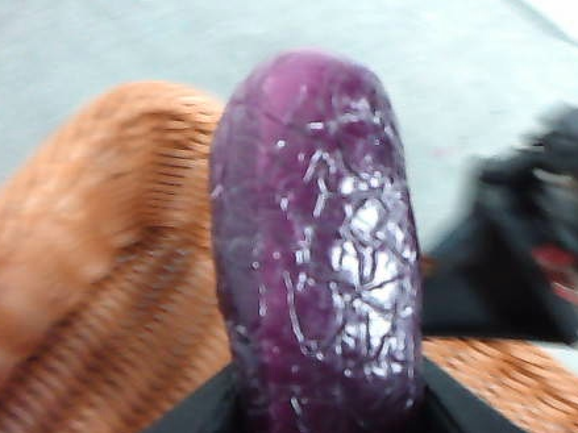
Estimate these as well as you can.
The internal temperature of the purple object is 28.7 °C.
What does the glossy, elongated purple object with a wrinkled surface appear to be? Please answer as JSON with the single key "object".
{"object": "eggplant"}

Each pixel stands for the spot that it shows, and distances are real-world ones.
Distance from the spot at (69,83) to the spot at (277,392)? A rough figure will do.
41 cm

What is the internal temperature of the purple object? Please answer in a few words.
28.7 °C

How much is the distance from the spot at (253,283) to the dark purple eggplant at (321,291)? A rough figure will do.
1 cm

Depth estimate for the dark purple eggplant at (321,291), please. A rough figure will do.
9 cm

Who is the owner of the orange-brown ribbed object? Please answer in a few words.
The photo cannot show that.

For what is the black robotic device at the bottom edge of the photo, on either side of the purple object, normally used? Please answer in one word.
Gripping

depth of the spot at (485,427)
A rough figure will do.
8 cm

